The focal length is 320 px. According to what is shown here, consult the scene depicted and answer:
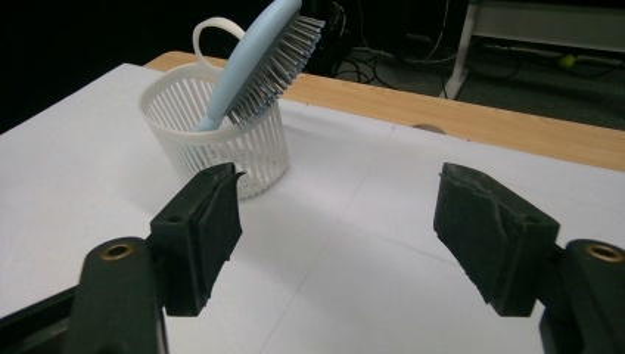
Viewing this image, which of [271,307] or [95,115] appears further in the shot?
[95,115]

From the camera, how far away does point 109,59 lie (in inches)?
43.75

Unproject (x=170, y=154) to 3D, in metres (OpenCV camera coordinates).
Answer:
(-0.128, -0.020, 0.288)

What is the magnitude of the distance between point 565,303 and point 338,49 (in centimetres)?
187.5

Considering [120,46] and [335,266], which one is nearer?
[335,266]

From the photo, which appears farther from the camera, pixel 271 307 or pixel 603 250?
pixel 271 307

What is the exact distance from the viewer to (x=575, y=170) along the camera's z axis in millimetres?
292

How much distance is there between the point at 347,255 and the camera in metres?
0.26

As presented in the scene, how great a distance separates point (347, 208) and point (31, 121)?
19.93 inches

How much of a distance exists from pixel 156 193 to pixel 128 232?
4.9 centimetres

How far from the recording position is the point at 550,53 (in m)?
1.63

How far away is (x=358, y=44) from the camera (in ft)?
6.27

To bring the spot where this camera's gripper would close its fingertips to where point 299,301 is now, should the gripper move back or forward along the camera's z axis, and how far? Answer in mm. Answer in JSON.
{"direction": "forward", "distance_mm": 128}

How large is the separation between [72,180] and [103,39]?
950 millimetres

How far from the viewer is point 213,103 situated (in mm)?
237

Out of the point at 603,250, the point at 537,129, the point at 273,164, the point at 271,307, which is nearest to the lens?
the point at 603,250

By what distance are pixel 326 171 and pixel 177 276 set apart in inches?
10.44

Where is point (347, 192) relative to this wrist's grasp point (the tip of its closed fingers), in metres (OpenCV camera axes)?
(0.025, 0.009, 0.196)

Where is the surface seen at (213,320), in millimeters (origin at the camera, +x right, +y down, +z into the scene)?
(-74, 107, 238)

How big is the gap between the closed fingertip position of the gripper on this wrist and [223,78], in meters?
0.15

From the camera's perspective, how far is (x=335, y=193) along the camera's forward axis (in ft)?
1.01

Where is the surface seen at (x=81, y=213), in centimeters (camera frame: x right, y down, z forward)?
(-24.1, 3.8, 33.4)

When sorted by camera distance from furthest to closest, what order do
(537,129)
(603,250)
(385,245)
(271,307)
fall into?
(537,129) > (385,245) > (271,307) > (603,250)

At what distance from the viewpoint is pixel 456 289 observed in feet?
0.76

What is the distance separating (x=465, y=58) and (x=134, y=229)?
155.2 cm

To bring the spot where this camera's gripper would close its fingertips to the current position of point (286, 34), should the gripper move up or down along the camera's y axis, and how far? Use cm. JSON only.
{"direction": "up", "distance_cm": 9.4}

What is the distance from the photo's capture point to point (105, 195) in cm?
34.8
